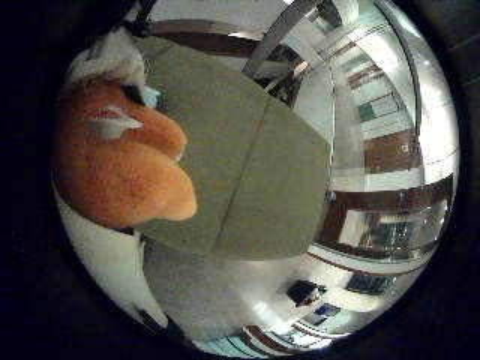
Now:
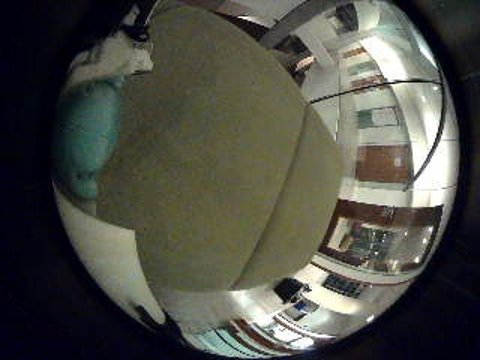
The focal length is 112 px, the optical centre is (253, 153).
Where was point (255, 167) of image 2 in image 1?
[224, 136]
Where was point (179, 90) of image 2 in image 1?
[180, 98]
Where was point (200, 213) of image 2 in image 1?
[188, 160]
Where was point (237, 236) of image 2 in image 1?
[213, 184]
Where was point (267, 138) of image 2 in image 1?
[233, 120]
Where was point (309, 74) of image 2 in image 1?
[305, 79]
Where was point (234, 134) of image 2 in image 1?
[210, 117]
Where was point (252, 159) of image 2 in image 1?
[222, 132]
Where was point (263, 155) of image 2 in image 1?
[230, 129]
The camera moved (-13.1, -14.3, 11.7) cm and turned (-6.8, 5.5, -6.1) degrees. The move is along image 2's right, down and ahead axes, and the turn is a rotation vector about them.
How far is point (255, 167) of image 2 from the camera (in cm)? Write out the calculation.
In image 1: (224, 136)
Lens distortion: small
Without the rotation = (224, 136) rotated by (6.8, -5.5, 6.1) degrees = (214, 118)
Parallax in y = 118 - 167 = -49 px
Pixels from centre = 118 - 153 = -35 px
Depth = (focal length · move down - pixels from centre · move ahead) / parallax = (112 · (-14.3) - (-35) · 11.7) / (-49) = (-1601.6 - (-409.5)) / (-49) = -1192.1 / (-49) = 24.3 cm
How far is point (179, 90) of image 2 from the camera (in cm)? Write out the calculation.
In image 1: (180, 98)
Lens distortion: too large to triangulate
Depth ≈ 15.2 cm
